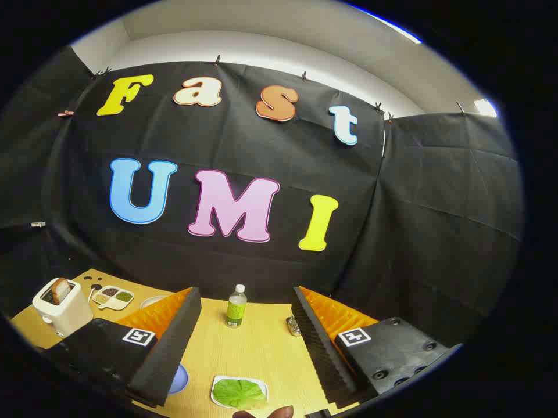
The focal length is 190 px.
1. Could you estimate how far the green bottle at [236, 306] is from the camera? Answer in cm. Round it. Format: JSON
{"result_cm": 53}
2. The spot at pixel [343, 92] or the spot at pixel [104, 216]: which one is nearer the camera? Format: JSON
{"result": "spot at pixel [104, 216]"}
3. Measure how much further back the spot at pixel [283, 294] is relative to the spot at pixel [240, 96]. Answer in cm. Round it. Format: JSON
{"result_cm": 13}
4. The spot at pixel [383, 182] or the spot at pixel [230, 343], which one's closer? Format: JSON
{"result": "spot at pixel [230, 343]"}
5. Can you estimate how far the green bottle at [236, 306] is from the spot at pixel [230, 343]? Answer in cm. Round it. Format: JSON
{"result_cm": 16}
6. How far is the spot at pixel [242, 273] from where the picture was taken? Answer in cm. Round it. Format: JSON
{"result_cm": 80}
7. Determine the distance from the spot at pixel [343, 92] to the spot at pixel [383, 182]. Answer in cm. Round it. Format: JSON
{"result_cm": 65}
